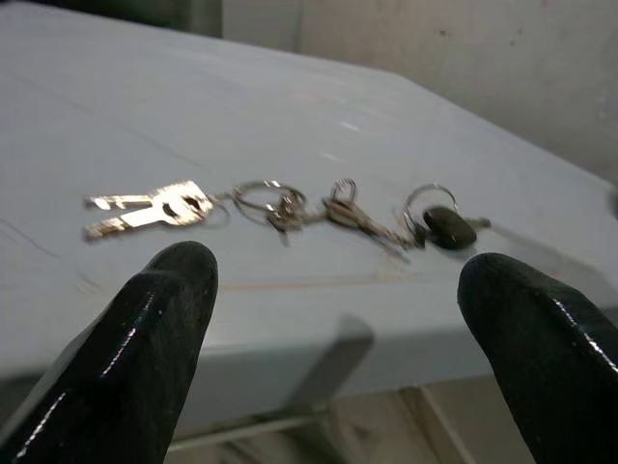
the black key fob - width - 3.2 centimeters
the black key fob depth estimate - 23.6 centimeters
